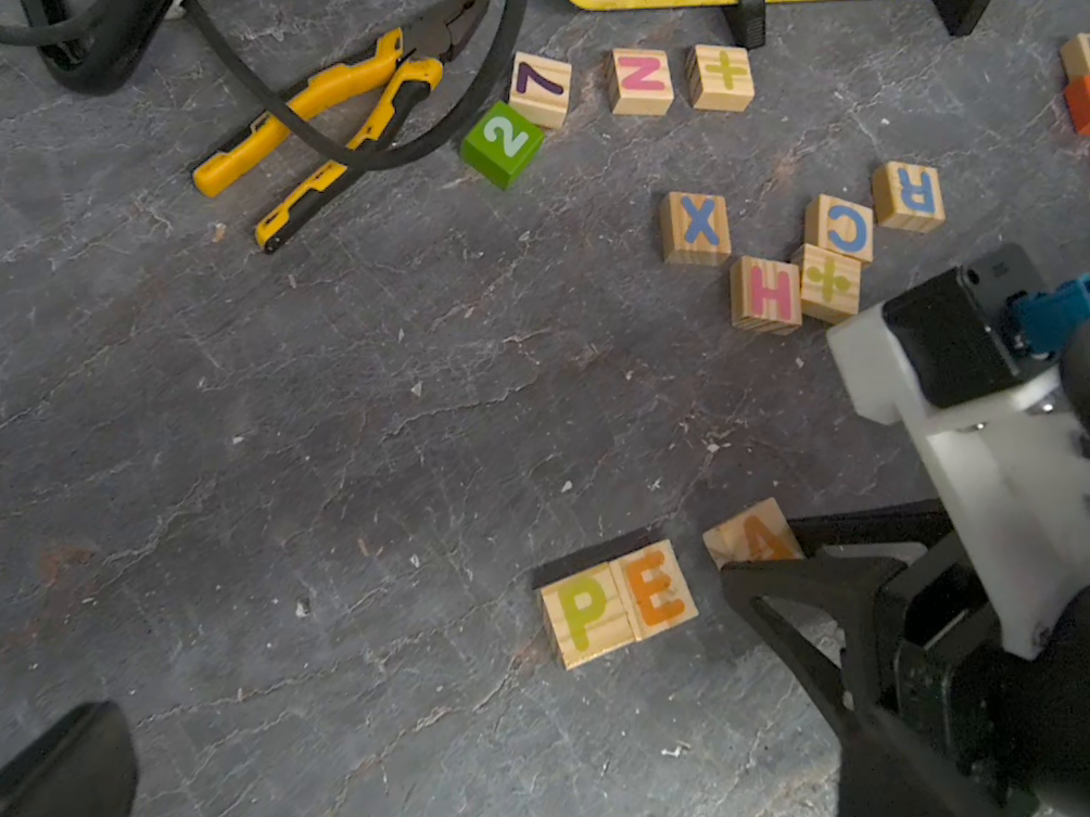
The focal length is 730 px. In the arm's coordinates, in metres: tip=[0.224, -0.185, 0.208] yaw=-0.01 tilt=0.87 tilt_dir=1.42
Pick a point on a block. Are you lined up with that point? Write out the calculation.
Block: at (758, 539)
Where the gripper would land if lowered straight down: (392, 690)
Error right in the image ≈ 0.155 m
Error up in the image ≈ 0.056 m
Image right, in the arm's axes = (cos(yaw), sin(yaw)) = (cos(-0.01), sin(-0.01)) = (1.000, -0.010)
Image up, in the arm's axes = (-sin(yaw), cos(yaw)) = (0.010, 1.000)
Move = error right × image right + error up × image up = 0.155 × (1.000, -0.010) + 0.056 × (0.010, 1.000) = (0.156, 0.054) m
Goal = tip + move = (0.224, -0.185) + (0.156, 0.054) = (0.380, -0.131) m
Distance to move = √(0.156² + 0.054²) = 0.165 m
Lined up (within 0.02 m)? 0.165 ≥ 0.02, so no
